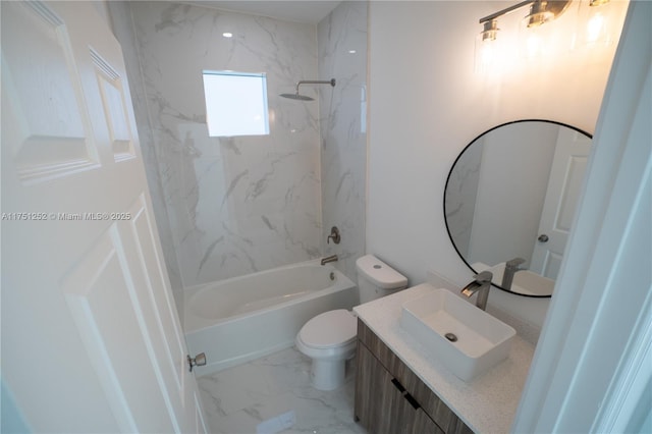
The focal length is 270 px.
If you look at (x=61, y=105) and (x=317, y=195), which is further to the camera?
(x=317, y=195)

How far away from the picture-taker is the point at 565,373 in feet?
1.40

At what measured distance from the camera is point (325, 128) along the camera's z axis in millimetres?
2521

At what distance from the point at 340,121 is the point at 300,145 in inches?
20.8

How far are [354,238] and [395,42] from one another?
144cm

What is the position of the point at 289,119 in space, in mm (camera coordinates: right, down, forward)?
(-339, -912, 2502)

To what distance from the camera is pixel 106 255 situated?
415 mm

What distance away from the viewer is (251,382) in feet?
6.27

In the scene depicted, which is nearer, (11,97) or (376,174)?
(11,97)

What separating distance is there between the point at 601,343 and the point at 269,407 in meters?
1.87

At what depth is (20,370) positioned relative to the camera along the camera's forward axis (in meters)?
0.22

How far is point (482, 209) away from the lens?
1284 millimetres

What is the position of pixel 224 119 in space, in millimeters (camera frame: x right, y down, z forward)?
(-897, -860, 2359)

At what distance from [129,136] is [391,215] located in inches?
58.8

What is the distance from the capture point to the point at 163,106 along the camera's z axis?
2094mm

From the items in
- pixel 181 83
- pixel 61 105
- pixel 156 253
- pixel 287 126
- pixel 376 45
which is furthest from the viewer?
pixel 287 126

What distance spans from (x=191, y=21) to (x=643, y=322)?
2737mm

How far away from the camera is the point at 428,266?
1.57 m

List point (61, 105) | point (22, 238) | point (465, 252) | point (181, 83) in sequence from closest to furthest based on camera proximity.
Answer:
point (22, 238) → point (61, 105) → point (465, 252) → point (181, 83)

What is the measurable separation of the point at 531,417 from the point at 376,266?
1.34m

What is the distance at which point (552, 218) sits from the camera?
3.31 feet

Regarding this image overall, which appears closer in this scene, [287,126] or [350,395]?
[350,395]

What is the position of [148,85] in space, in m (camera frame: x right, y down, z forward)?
(-1.35, -1.00, 2.02)
